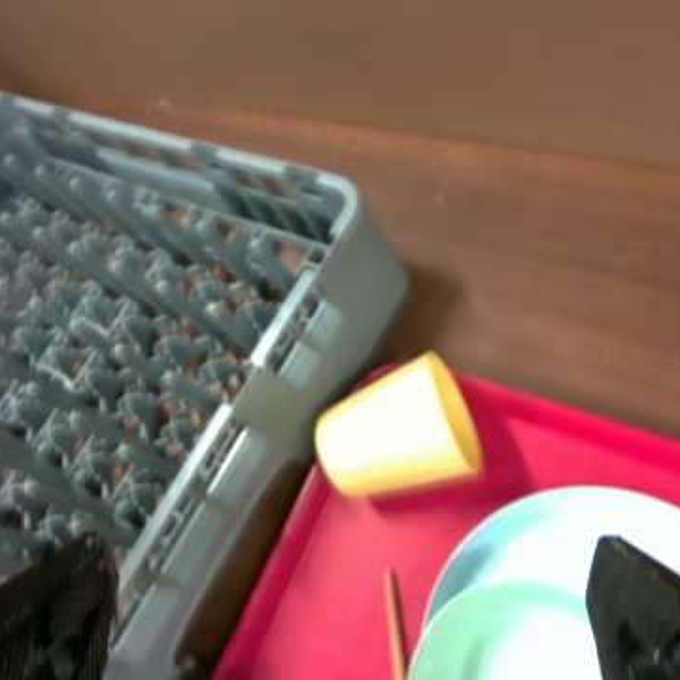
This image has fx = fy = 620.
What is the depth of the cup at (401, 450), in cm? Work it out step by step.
Actual span ≈ 6.6 cm
Edge pixels: (368, 384), (419, 486)
Span in the image = √((419 − 368)² + (486 − 384)²) = 114 px
Distance = focal length × actual span ÷ span in the image = 620 × 6.6 ÷ 114 = 35.9 cm
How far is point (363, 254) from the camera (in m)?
0.401
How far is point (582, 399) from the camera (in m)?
0.388
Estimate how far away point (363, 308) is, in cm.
42.1
